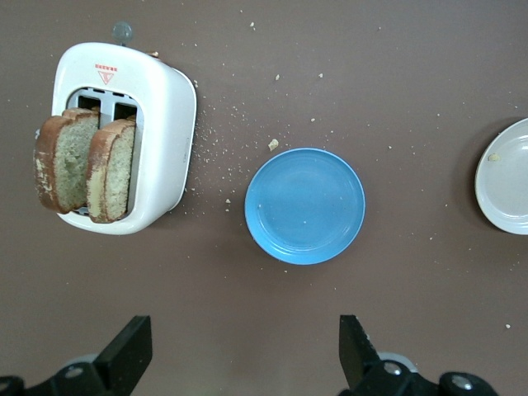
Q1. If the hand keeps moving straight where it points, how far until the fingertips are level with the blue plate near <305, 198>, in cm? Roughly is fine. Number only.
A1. 38

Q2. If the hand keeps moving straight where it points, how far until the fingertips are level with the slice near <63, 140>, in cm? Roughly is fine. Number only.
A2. 16

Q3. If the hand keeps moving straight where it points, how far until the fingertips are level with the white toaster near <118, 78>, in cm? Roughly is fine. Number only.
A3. 20

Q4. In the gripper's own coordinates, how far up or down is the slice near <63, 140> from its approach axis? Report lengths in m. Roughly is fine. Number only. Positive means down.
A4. -0.11

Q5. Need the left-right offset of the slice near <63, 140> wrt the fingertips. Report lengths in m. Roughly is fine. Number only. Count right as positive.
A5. -0.19

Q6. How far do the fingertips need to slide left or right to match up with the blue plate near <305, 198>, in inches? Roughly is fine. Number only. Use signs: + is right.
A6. 3

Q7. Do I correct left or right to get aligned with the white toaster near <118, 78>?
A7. left

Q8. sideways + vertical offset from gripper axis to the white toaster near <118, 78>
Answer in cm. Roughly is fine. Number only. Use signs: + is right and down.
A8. [-15, -18]

